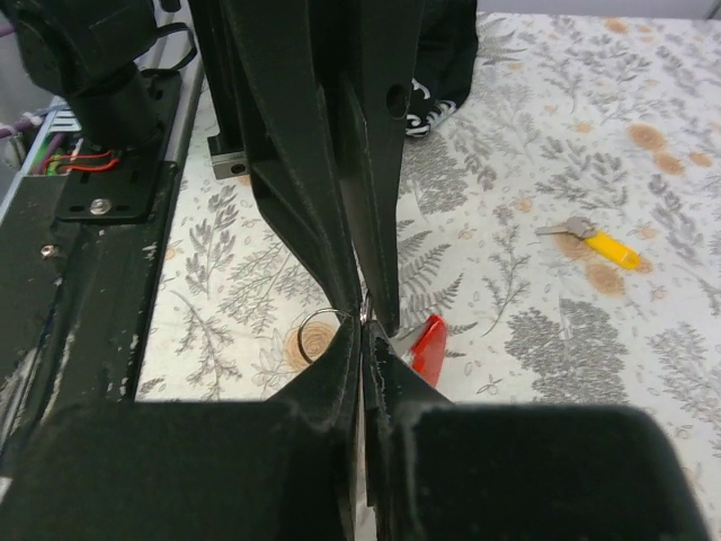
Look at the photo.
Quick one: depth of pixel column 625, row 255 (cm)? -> approximately 36 cm
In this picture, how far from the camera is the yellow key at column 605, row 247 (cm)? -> approximately 36 cm
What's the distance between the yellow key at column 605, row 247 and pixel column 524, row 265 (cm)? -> approximately 7 cm
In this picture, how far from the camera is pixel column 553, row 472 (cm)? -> approximately 3 cm
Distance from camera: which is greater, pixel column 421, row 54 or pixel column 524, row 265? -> pixel column 421, row 54
